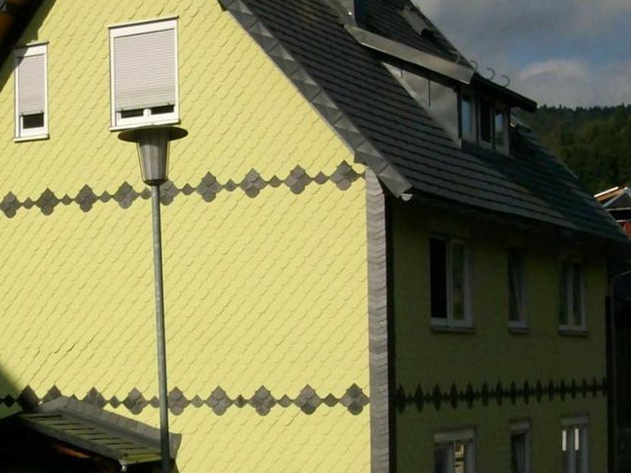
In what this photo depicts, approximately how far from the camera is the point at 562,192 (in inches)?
1109

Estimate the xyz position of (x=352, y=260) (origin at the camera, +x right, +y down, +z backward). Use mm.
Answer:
(483, 322, -20363)

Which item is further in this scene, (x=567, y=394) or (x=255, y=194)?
(x=567, y=394)

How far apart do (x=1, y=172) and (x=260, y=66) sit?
4479 mm

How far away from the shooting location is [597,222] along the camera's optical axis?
2866 centimetres

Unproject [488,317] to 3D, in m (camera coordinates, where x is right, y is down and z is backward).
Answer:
(2.68, 1.27, -24.25)

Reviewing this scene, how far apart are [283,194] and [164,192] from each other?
76.2 inches

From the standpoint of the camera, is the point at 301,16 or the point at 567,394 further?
the point at 567,394

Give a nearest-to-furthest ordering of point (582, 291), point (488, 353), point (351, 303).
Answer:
point (351, 303)
point (488, 353)
point (582, 291)

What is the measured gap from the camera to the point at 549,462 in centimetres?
2737

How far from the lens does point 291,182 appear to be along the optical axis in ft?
68.1

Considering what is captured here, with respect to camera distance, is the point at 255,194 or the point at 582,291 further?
the point at 582,291

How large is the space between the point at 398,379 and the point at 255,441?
2.08 meters

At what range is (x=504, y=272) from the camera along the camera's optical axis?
82.5 ft

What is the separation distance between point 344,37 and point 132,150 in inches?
163

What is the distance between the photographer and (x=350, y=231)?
20.4 metres

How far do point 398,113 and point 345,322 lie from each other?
3647mm

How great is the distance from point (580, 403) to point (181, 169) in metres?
11.1

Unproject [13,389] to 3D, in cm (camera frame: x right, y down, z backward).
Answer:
(-449, 226, -2243)

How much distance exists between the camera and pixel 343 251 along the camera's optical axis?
67.0ft

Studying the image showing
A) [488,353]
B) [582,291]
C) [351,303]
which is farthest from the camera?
[582,291]

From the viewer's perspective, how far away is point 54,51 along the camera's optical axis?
22346mm

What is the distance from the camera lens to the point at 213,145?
69.8 feet
